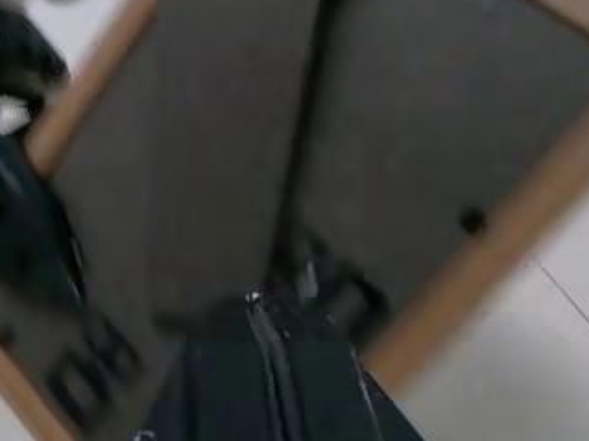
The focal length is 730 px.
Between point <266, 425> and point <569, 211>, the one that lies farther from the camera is point <569, 211>.
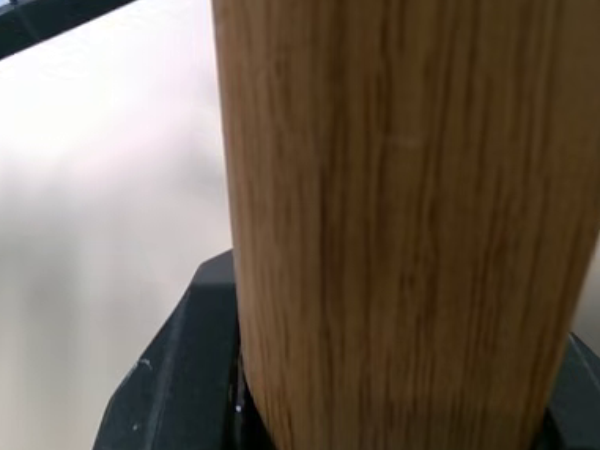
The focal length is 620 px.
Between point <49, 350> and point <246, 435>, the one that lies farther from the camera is point <49, 350>.
